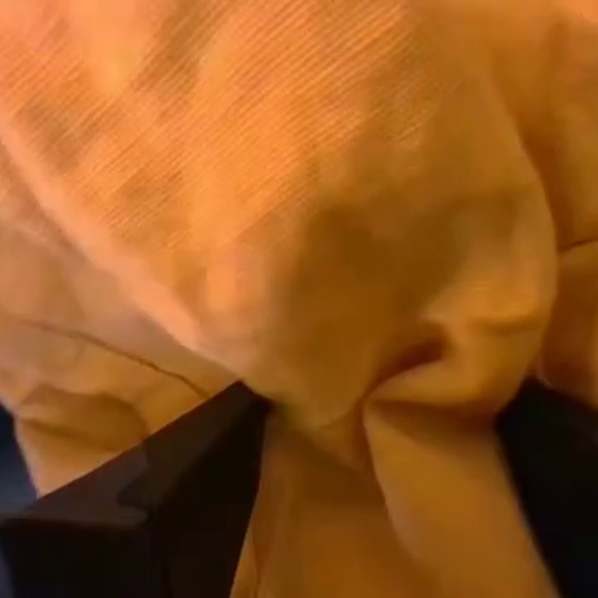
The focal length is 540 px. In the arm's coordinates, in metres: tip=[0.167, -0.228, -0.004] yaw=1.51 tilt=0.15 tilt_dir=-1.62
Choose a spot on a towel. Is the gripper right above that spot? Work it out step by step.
Towel: pixel (381, 399)
Spot straight below the gripper: (386, 398)
Offset right in the picture ≈ -0.001 m
Offset up in the picture ≈ 0.009 m
Picture right, in the arm's axes = (cos(yaw), sin(yaw)) = (cos(1.51), sin(1.51)) = (0.061, 0.998)
Picture up, in the arm's axes = (-sin(yaw), cos(yaw)) = (-0.998, 0.061)
Move = offset right × picture right + offset up × picture up = -0.001 × (0.061, 0.998) + 0.009 × (-0.998, 0.061) = (-0.009, 0.000) m
New position = tip + move = (0.167, -0.228) + (-0.009, 0.000) = (0.158, -0.228) m
Length of the move = √((-0.009)² + 0.000²) = 0.009 m
Lined up (within 0.02 m)? 0.009 < 0.02, so yes
